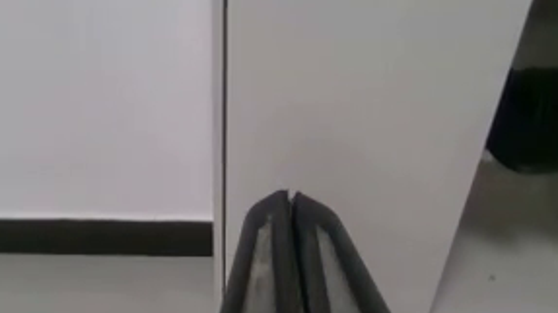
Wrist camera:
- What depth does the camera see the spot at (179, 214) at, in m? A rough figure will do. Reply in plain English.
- From the lens, the spot at (179, 214) is about 0.86m away.
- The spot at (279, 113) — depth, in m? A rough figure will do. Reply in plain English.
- The spot at (279, 113) appears at a camera distance of 0.50m.
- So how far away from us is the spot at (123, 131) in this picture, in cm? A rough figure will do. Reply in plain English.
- In camera coordinates, the spot at (123, 131) has a depth of 78cm.
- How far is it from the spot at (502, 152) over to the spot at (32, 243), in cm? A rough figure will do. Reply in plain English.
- In the real scene, the spot at (502, 152) and the spot at (32, 243) are separated by 62cm, point to point.
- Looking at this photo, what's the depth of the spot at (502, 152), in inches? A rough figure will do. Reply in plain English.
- The distance from the camera to the spot at (502, 152) is 24in.
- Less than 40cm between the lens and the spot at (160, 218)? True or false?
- False
